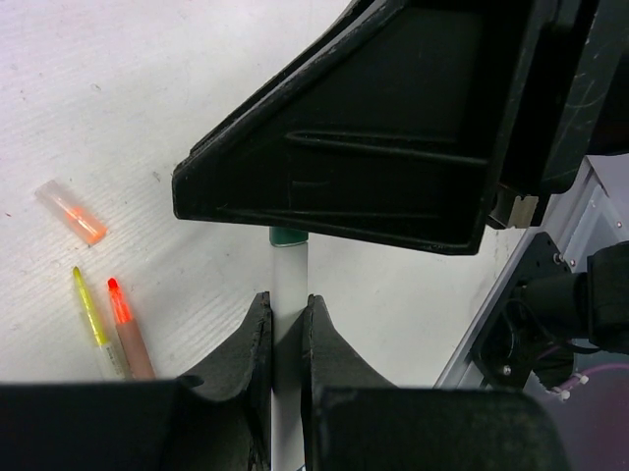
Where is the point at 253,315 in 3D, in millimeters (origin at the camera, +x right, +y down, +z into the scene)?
(-21, 24, 119)

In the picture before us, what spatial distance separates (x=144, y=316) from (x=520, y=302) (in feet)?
1.12

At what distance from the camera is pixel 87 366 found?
20.6 cm

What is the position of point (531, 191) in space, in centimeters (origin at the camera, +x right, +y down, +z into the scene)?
(5.4, -1.2, 9.7)

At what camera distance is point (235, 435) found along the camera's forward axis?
0.198 feet

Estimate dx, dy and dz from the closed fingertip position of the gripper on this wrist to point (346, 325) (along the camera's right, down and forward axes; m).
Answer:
(0.028, 0.043, 0.149)

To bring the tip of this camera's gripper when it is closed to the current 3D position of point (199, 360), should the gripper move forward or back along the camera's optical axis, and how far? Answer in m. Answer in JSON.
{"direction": "forward", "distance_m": 0.088}

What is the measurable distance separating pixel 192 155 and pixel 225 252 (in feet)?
0.52

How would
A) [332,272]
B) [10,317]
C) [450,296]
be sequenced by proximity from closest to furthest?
[10,317]
[332,272]
[450,296]

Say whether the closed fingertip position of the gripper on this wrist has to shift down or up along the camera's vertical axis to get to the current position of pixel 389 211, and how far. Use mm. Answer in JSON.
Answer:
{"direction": "up", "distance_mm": 32}

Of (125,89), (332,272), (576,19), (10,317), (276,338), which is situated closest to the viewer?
(576,19)

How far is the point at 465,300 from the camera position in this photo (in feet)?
1.22

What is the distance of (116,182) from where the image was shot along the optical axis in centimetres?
23.2

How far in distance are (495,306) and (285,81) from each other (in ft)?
1.19

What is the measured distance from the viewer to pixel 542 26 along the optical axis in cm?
8.1

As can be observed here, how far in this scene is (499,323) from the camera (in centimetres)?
37.5

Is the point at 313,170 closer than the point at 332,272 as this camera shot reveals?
Yes

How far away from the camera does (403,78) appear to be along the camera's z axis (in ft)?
0.30

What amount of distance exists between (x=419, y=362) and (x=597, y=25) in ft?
0.95

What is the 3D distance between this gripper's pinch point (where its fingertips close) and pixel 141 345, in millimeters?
119

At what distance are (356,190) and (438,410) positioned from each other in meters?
0.07

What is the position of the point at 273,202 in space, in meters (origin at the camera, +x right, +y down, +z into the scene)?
(-0.012, -0.009, 0.101)

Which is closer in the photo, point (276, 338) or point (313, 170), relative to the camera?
point (313, 170)

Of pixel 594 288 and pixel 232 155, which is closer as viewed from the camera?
pixel 232 155

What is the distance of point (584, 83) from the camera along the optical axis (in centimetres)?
8.6

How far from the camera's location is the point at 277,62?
12.32 inches

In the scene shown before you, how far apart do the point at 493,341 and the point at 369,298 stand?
0.481 ft
